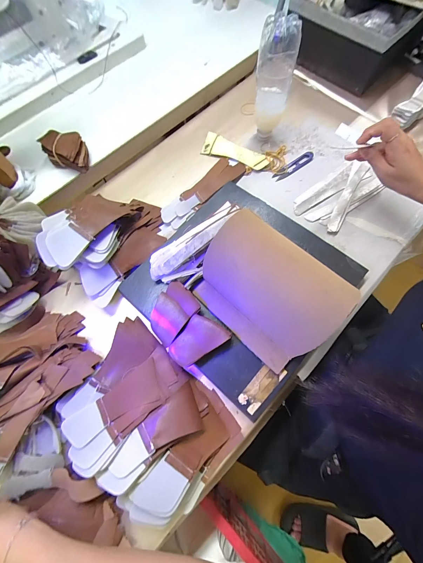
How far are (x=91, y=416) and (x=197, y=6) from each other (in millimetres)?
1061

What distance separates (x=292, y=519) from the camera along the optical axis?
0.901 metres

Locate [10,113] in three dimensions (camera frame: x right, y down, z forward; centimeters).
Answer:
(-43.5, -36.5, 55.2)

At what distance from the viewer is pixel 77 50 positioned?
0.598m

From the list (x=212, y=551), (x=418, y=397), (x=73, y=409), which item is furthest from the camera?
(x=212, y=551)

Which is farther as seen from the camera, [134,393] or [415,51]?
[415,51]

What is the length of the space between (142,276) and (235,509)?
2.063 feet

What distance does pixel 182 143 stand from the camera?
1.878ft

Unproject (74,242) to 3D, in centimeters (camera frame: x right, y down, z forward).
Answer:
(-21.0, -6.1, 39.2)

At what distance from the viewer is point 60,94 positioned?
1.823ft

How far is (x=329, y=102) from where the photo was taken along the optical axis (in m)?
0.611

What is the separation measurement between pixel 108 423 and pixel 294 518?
95.1 centimetres

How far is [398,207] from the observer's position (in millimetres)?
491

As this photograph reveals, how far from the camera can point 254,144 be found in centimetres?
55.9

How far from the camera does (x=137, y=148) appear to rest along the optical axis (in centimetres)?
55.8

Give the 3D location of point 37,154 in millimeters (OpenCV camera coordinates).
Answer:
(-354, -257, 516)

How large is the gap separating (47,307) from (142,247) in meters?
0.200

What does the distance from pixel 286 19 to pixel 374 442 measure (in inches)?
21.30

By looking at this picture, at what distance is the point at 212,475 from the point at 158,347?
19.7 centimetres

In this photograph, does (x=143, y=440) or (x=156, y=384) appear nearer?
(x=143, y=440)

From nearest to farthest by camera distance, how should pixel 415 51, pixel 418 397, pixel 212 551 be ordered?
pixel 418 397
pixel 212 551
pixel 415 51

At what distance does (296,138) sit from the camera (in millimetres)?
563

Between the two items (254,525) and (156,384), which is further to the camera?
(254,525)
